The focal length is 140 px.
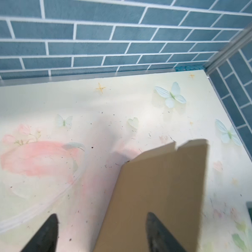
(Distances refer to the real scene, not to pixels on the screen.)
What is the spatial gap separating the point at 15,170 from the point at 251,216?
65.8cm

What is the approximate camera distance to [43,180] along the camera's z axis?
279 millimetres

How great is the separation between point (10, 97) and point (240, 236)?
70.9cm

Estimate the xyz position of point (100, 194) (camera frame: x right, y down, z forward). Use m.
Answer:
(-0.061, 0.151, 0.320)

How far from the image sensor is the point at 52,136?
32.1 centimetres

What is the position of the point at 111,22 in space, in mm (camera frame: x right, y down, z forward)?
(-37, -218, 340)

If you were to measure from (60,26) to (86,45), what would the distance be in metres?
0.08

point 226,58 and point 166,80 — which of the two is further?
point 226,58

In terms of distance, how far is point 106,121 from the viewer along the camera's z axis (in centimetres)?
39.5

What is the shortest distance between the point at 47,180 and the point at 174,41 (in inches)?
20.46

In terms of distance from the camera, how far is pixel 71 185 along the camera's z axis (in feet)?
0.98

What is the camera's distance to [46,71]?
0.38m

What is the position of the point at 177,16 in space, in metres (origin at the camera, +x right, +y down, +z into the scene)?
(0.123, -0.255, 0.409)

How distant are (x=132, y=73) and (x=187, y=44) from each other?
0.645 ft

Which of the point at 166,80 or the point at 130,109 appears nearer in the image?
the point at 130,109

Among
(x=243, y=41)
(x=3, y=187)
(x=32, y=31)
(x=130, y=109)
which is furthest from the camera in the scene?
(x=243, y=41)

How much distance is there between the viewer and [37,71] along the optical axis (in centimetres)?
36.5

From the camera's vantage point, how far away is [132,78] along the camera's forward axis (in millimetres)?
495

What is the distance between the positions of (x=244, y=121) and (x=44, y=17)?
28.79 inches

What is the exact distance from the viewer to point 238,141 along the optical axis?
1.917ft

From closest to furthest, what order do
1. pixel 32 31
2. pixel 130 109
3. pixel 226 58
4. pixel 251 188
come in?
pixel 32 31 < pixel 130 109 < pixel 251 188 < pixel 226 58

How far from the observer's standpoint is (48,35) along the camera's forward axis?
299 millimetres

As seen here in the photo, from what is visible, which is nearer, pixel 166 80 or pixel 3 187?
pixel 3 187
